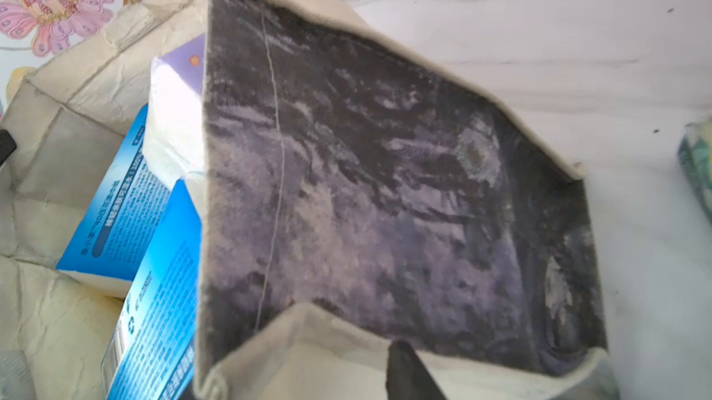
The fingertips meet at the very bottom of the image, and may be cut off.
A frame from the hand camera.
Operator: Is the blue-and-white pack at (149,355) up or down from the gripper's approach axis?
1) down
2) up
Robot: 1
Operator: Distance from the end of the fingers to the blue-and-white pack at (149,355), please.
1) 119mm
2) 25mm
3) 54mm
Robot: 1
